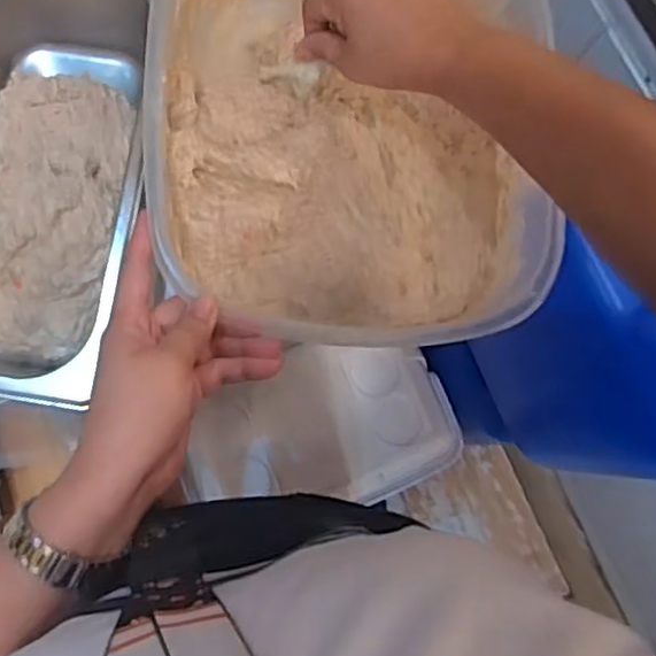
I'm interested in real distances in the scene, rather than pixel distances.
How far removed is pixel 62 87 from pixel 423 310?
0.331 m

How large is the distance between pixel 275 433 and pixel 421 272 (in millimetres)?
611

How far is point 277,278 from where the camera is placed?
48.7cm

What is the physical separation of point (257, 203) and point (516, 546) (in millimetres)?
1096

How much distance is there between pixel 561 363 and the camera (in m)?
0.875

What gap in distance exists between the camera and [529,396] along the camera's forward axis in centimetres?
94.7

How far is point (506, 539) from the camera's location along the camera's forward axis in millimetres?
1405

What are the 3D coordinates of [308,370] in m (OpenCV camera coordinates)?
(-0.037, 0.053, 1.095)

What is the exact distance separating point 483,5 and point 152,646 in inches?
19.42

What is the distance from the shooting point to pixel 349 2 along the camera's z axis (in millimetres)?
419

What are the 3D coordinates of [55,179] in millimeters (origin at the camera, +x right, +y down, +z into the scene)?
(-205, -112, 512)

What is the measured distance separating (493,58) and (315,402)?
74.9cm

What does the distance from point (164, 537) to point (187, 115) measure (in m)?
0.272

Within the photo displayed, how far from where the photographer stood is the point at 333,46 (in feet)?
1.513

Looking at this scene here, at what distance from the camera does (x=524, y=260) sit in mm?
477

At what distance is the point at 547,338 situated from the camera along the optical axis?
872 mm

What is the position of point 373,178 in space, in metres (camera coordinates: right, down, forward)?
(0.030, -0.111, 0.521)

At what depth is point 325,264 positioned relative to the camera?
49.9 cm
